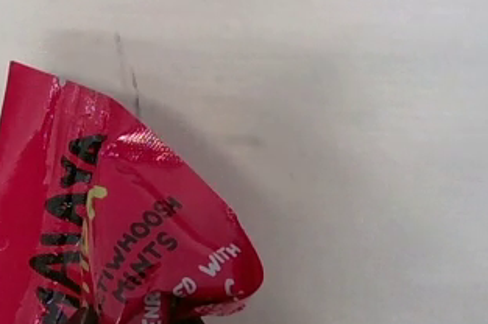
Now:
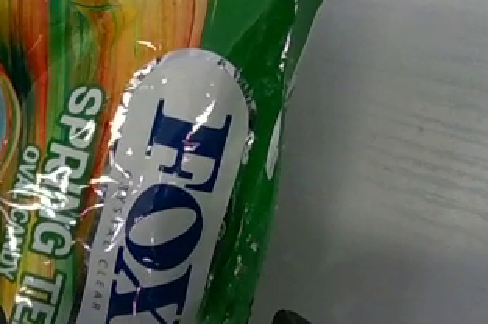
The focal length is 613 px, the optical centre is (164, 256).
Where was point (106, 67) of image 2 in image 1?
out of view
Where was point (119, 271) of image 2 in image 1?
out of view
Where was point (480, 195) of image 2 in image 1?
out of view
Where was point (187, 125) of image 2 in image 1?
out of view
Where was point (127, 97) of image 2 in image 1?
out of view
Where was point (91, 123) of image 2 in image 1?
out of view
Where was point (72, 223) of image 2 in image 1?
out of view
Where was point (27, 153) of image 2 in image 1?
out of view
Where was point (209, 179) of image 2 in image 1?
out of view
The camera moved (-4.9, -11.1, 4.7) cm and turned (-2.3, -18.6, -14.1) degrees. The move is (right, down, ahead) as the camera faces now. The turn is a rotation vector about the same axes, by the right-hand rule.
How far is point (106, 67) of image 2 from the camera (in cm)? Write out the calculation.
Match in image 1: out of view, so can't triangulate
Estimated depth ~ 14.4 cm
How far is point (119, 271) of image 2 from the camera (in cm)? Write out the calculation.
Match in image 1: out of view, so can't triangulate
Estimated depth ~ 15.1 cm
